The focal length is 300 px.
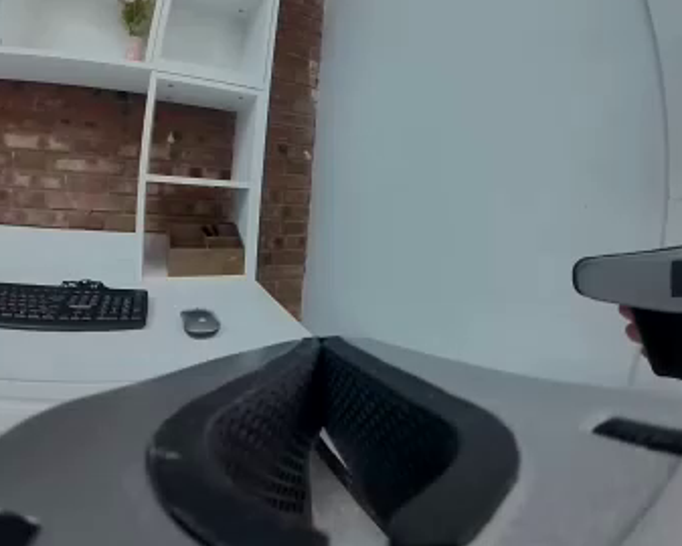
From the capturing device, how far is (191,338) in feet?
1.561

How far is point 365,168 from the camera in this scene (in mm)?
893

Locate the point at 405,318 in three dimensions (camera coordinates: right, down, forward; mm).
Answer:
(169, 122, 824)

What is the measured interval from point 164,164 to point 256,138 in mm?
385

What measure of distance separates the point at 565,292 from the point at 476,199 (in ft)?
0.831

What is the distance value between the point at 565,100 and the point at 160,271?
95.3 centimetres

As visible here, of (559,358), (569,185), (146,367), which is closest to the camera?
(146,367)

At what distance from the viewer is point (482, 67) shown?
0.533 metres

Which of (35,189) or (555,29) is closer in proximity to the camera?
(555,29)

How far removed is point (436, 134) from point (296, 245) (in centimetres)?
71.1

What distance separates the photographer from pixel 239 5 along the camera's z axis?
2.204 feet

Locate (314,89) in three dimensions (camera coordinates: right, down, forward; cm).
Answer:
(-9.7, -71.4, 105.3)

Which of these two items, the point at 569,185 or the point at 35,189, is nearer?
the point at 569,185

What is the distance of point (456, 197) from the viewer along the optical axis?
0.653 m

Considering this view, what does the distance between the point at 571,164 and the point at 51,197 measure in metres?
1.308

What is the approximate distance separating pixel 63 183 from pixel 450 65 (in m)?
1.149

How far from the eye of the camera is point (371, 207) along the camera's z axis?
89.0cm

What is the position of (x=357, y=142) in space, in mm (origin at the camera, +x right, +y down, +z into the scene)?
(57, -409, 908)

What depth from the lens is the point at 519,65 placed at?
1.541ft

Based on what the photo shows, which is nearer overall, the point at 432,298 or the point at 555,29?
the point at 555,29

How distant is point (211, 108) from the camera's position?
869 mm

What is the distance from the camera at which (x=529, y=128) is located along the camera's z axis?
19.30 inches

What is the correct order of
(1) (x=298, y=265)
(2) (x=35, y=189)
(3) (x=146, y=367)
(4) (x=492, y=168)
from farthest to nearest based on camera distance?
(1) (x=298, y=265), (2) (x=35, y=189), (4) (x=492, y=168), (3) (x=146, y=367)
